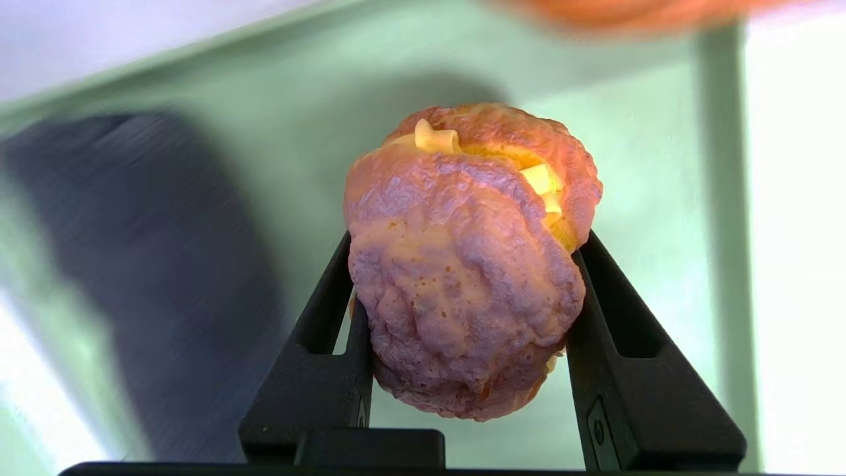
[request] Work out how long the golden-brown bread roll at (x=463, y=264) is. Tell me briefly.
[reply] About 7.7 cm, I think.
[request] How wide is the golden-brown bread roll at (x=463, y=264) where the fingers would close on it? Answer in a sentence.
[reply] I'd say 5.0 cm.
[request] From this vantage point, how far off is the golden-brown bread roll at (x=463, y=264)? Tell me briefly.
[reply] 8.8 cm, roughly.
